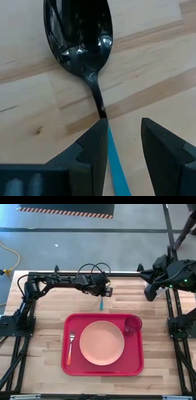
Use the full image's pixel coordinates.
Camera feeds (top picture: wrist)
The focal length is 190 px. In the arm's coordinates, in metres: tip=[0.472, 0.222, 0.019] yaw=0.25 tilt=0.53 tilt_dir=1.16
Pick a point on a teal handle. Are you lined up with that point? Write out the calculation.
Teal handle: at (114, 162)
Where the gripper would land: (112, 124)
Gap right in the picture: about 0.001 m
Gap up in the picture: about -0.027 m
Picture right, in the arm's axes = (cos(yaw), sin(yaw)) = (cos(0.25), sin(0.25)) = (0.969, 0.247)
Picture up, in the arm's axes = (-sin(yaw), cos(yaw)) = (-0.247, 0.969)
Move = gap right * picture right + gap up * picture up = 0.001 * (0.969, 0.247) + (-0.027) * (-0.247, 0.969) = (0.008, -0.026) m
New position = tip + move = (0.472, 0.222) + (0.008, -0.026) = (0.480, 0.196) m
Distance to move = sqrt(0.008^2 + (-0.026)^2) = 0.027 m
Lined up (within 0.02 m)? 0.027 >= 0.02, so no
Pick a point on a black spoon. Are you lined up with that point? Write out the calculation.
Black spoon: at (77, 31)
Where the gripper would land: (112, 124)
Gap right in the picture: about -0.028 m
Gap up in the picture: about 0.059 m
Picture right, in the arm's axes = (cos(yaw), sin(yaw)) = (cos(0.25), sin(0.25)) = (0.969, 0.247)
Picture up, in the arm's axes = (-sin(yaw), cos(yaw)) = (-0.247, 0.969)
Move = gap right * picture right + gap up * picture up = -0.028 * (0.969, 0.247) + 0.059 * (-0.247, 0.969) = (-0.042, 0.050) m
New position = tip + move = (0.472, 0.222) + (-0.042, 0.050) = (0.430, 0.272) m
Distance to move = sqrt((-0.042)^2 + 0.050^2) = 0.065 m
Lined up (within 0.02 m)? 0.065 >= 0.02, so no
